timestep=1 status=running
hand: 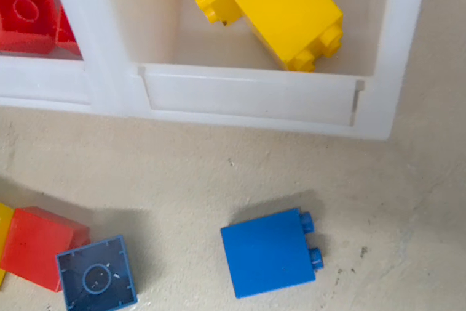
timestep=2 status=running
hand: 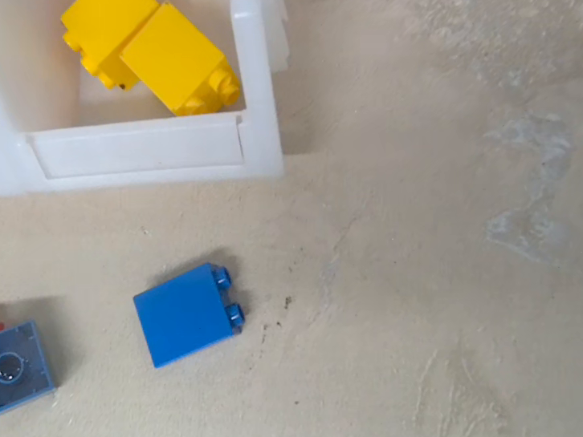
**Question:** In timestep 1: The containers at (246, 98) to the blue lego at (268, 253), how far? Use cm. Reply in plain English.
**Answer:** The distance separating the containers at (246, 98) and the blue lego at (268, 253) is roughly 7cm.

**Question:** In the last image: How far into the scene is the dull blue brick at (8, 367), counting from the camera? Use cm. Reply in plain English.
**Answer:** The distance between the lens and the dull blue brick at (8, 367) is 25cm.

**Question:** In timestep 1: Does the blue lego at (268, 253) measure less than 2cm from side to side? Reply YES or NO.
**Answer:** NO

